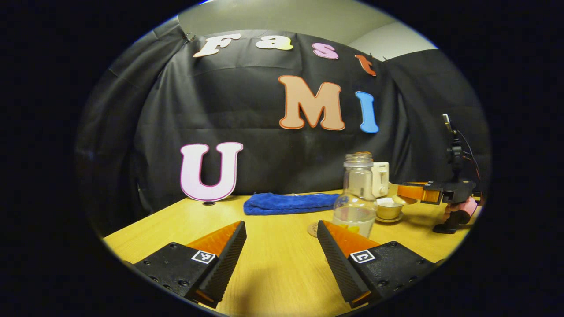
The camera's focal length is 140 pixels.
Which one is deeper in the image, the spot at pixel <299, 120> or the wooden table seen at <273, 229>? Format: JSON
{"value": "spot at pixel <299, 120>"}
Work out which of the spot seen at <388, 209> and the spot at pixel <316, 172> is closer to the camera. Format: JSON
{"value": "spot seen at <388, 209>"}
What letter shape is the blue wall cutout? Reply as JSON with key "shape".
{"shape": "I"}
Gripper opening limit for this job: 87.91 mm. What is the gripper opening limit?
87.91 mm
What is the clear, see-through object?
It is a transparent jar or bottle.
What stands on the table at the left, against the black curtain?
It is a large letter U.
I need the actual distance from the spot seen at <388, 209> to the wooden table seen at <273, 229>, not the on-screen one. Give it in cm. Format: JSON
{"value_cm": 29.0}
